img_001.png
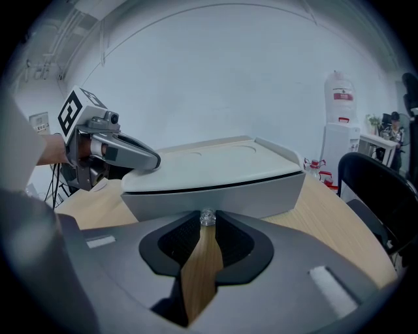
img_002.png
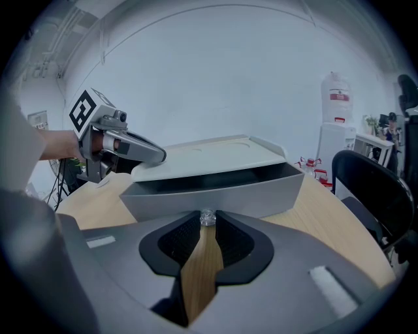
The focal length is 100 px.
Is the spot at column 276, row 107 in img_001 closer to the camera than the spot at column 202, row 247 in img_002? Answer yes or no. No
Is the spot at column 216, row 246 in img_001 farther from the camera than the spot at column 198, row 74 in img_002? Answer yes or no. No
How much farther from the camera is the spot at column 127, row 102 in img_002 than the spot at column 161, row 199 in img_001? 0.562 metres
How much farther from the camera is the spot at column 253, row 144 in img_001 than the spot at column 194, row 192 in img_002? 0.083 metres
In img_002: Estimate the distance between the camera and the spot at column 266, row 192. 0.109 metres
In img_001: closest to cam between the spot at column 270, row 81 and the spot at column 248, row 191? The spot at column 248, row 191
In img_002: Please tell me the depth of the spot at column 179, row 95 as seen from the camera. 0.664 metres
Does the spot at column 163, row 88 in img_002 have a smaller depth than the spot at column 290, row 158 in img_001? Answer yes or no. No
